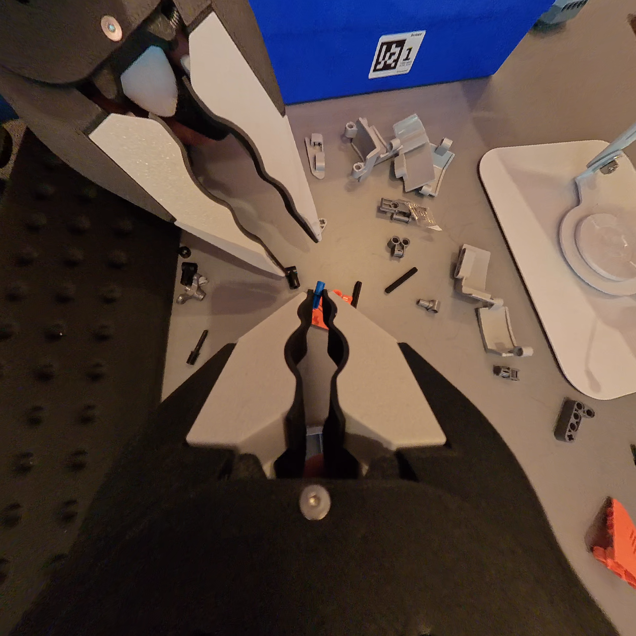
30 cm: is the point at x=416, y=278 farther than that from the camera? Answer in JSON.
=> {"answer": false}
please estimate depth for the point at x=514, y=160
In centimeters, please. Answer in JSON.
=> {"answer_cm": 24.5}
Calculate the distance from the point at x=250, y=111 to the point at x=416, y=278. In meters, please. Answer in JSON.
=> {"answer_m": 0.150}
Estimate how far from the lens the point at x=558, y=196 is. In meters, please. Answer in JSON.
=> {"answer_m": 0.240}
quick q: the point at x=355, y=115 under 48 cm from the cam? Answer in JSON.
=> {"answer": true}
